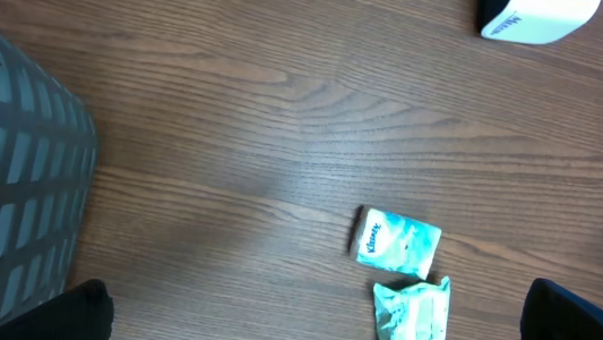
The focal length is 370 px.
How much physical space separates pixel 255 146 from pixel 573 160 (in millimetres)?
351

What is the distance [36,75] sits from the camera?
187mm

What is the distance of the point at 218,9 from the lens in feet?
1.141

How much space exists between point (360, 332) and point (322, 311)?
0.149ft

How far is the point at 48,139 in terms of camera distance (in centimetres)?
19.4

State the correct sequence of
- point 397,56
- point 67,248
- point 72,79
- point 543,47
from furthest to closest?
point 543,47 → point 397,56 → point 72,79 → point 67,248

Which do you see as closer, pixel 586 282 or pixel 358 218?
pixel 358 218

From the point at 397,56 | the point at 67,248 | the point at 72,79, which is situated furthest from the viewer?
the point at 397,56

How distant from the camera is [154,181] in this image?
0.337 m

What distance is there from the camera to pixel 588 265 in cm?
41.4

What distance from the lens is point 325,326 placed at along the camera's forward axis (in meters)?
0.364

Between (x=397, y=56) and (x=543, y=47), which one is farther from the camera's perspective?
(x=543, y=47)

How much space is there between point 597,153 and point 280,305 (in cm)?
38.9

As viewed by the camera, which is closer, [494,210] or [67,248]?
[67,248]

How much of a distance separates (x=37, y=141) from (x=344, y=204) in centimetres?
26.0

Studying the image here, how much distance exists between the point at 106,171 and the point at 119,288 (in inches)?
4.24

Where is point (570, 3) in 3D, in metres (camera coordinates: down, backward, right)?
(-0.151, -0.338, 0.245)

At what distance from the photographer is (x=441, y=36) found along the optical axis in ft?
1.264

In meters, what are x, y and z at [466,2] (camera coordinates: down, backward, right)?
(-0.176, -0.390, 0.174)

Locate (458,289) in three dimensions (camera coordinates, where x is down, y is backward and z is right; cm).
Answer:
(12.5, -38.7, 16.5)

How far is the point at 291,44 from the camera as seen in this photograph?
0.359 m

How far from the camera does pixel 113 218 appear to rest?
33.1 cm

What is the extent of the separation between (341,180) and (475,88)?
6.92 inches
